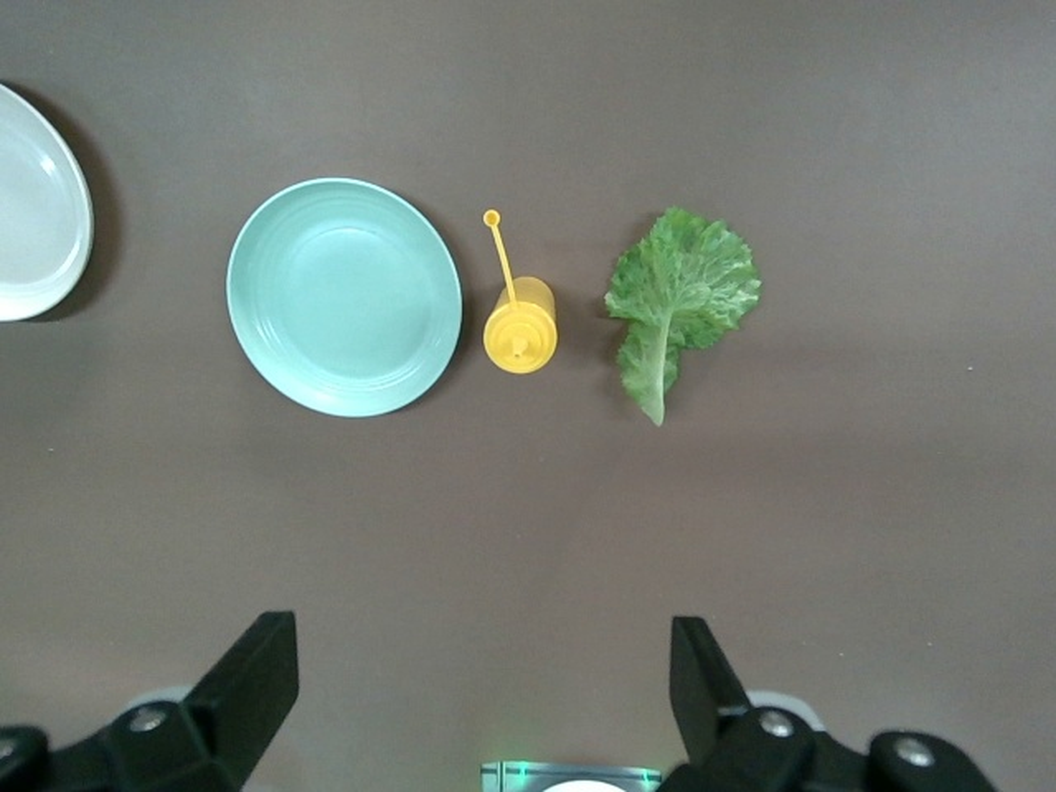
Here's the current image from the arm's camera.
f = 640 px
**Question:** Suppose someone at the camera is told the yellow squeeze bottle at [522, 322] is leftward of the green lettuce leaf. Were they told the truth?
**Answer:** yes

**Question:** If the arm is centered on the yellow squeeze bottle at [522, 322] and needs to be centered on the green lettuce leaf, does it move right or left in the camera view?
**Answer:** right

